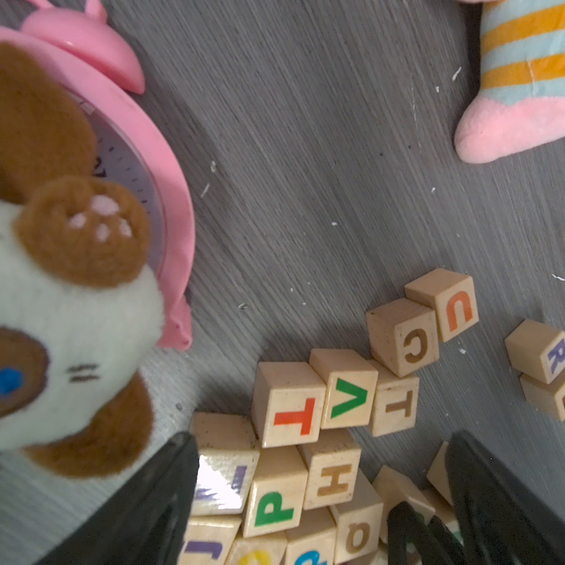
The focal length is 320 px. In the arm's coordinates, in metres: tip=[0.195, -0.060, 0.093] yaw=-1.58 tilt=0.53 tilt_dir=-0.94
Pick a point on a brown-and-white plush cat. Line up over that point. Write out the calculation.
Brown-and-white plush cat: pixel (2, 293)
Spot straight below the gripper: (249, 351)
Error right in the image ≈ -0.069 m
Error up in the image ≈ 0.049 m
Image right, in the arm's axes = (cos(yaw), sin(yaw)) = (cos(-1.58), sin(-1.58)) = (-0.009, -1.000)
Image up, in the arm's axes = (-sin(yaw), cos(yaw)) = (1.000, -0.009)
Move = error right × image right + error up × image up = -0.069 × (-0.009, -1.000) + 0.049 × (1.000, -0.009) = (0.050, 0.069) m
Target = tip + move = (0.195, -0.060) + (0.050, 0.069) = (0.245, 0.009) m
Length of the move = √(0.050² + 0.069²) = 0.085 m
Lined up before the move (within 0.02 m)? 0.085 ≥ 0.02, so no
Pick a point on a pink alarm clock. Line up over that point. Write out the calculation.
Pink alarm clock: pixel (149, 146)
Spot straight below the gripper: (249, 351)
Error right in the image ≈ -0.040 m
Error up in the image ≈ 0.087 m
Image right, in the arm's axes = (cos(yaw), sin(yaw)) = (cos(-1.58), sin(-1.58)) = (-0.009, -1.000)
Image up, in the arm's axes = (-sin(yaw), cos(yaw)) = (1.000, -0.009)
Move = error right × image right + error up × image up = -0.040 × (-0.009, -1.000) + 0.087 × (1.000, -0.009) = (0.087, 0.039) m
Target = tip + move = (0.195, -0.060) + (0.087, 0.039) = (0.282, -0.021) m
Length of the move = √(0.087² + 0.039²) = 0.095 m
Lined up before the move (within 0.02 m)? 0.095 ≥ 0.02, so no
